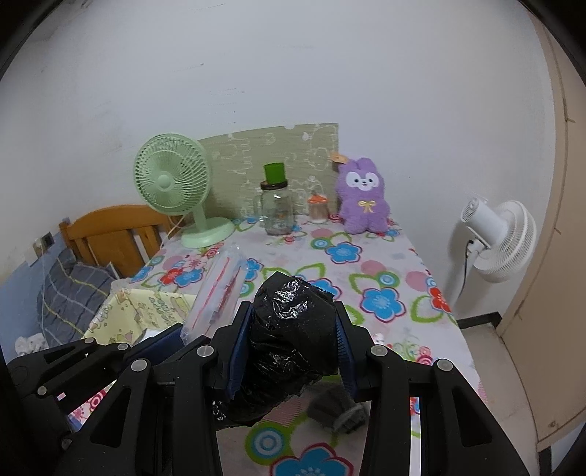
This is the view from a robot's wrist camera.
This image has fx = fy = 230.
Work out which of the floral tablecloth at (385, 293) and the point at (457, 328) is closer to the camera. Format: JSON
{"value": "point at (457, 328)"}
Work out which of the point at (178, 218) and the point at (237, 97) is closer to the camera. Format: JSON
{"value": "point at (237, 97)"}
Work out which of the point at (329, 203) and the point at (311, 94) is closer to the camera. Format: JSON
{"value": "point at (311, 94)"}
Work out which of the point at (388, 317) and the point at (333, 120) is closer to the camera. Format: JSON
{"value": "point at (388, 317)"}
